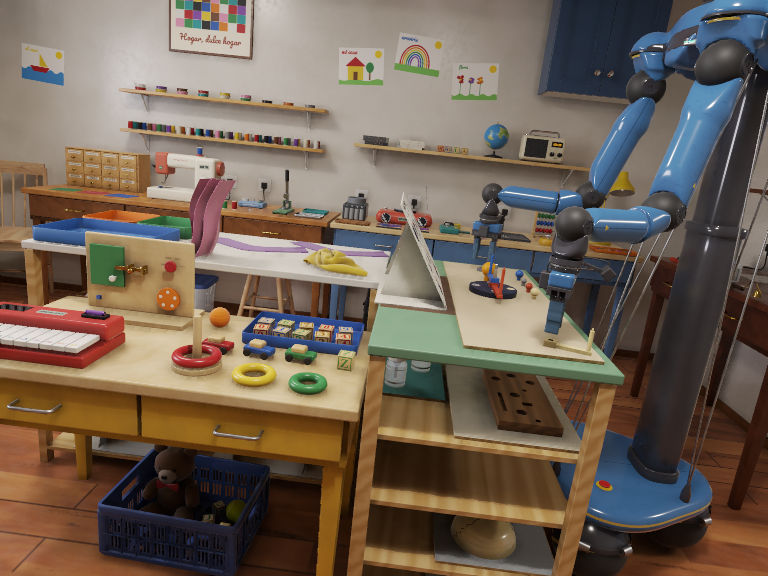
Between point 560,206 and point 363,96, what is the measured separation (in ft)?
6.328

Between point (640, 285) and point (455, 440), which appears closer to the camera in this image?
point (455, 440)

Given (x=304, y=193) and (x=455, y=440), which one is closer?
(x=455, y=440)

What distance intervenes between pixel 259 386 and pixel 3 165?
10.689ft

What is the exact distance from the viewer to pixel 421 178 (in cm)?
335.5

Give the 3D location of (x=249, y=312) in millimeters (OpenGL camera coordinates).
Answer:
(-921, -168, -3541)

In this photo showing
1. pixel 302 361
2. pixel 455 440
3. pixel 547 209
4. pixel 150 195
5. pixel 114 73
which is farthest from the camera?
pixel 114 73

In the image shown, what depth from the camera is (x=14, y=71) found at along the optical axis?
10.991 ft

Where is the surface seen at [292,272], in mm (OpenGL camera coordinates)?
(-283, 48, -1601)

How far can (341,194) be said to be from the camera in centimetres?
341.4

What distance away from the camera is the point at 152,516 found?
1.409 metres

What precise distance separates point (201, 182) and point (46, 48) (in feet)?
8.485

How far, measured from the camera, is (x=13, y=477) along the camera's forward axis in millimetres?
1747

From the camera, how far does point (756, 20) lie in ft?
3.702

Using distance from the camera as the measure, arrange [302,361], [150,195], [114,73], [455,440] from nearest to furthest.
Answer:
[455,440] < [302,361] < [150,195] < [114,73]

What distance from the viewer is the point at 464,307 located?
4.538ft

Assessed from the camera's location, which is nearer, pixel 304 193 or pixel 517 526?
pixel 517 526

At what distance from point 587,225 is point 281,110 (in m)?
2.690

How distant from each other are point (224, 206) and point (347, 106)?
100.7 cm

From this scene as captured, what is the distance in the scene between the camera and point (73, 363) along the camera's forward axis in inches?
46.11

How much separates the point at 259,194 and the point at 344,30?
1.155m

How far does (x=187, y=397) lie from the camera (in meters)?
1.141

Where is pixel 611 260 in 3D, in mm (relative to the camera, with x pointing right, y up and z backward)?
(1274, 154, -2897)
